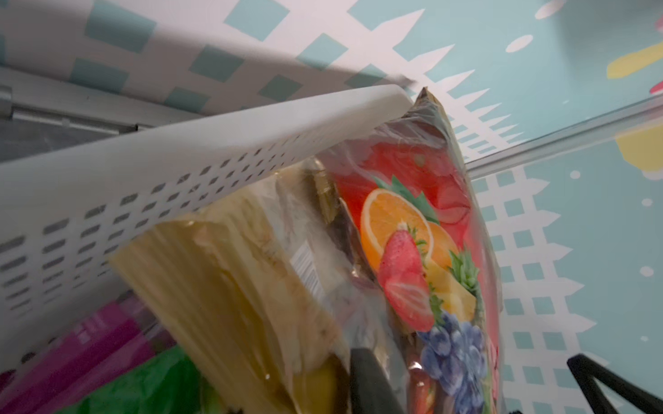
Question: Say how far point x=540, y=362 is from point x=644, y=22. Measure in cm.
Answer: 55.8

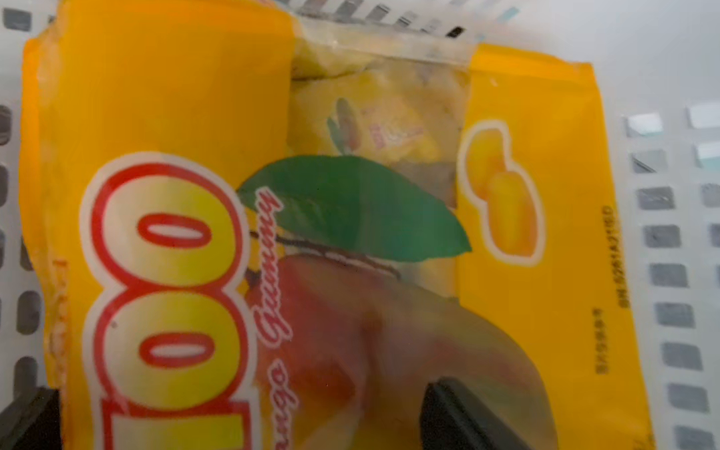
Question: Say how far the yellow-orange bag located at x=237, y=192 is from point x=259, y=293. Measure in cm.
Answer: 2.0

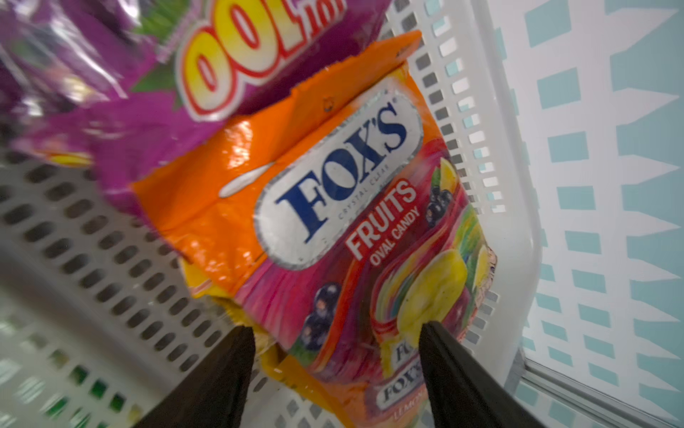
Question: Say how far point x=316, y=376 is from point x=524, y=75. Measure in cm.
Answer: 33.0

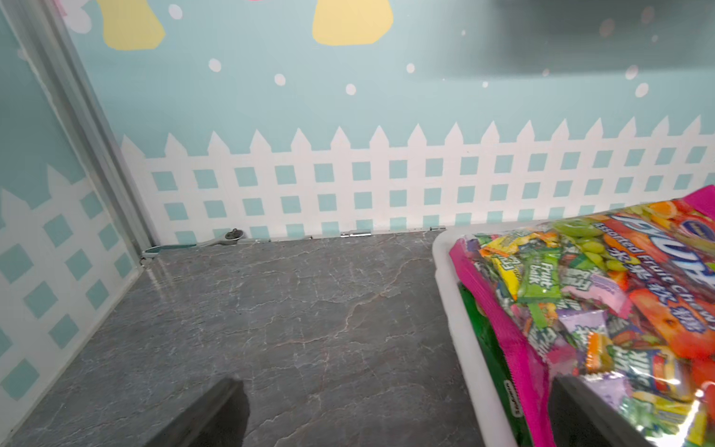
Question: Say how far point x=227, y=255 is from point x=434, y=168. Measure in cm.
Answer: 34.8

